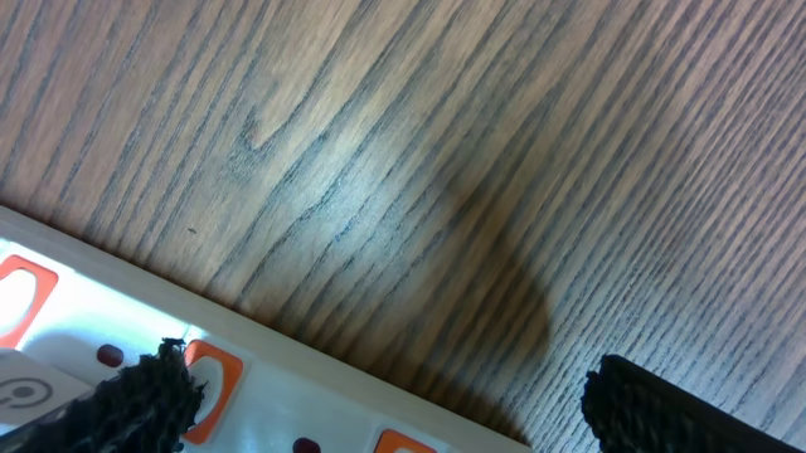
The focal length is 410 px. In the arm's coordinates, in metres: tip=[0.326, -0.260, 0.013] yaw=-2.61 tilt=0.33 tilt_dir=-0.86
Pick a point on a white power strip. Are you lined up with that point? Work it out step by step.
White power strip: pixel (290, 397)
Spot straight below the gripper: (404, 335)
Error right in the image ≈ -0.027 m
Error up in the image ≈ -0.008 m
Image right, in the arm's axes = (cos(yaw), sin(yaw)) = (cos(-2.61), sin(-2.61)) = (-0.862, -0.507)
Image up, in the arm's axes = (-sin(yaw), cos(yaw)) = (0.507, -0.862)
Move = error right × image right + error up × image up = -0.027 × (-0.862, -0.507) + (-0.008) × (0.507, -0.862) = (0.019, 0.021) m
Goal = tip + move = (0.326, -0.260) + (0.019, 0.021) = (0.345, -0.239) m
Distance to move = √(0.019² + 0.021²) = 0.028 m
Lined up (within 0.02 m)? 0.028 ≥ 0.02, so no
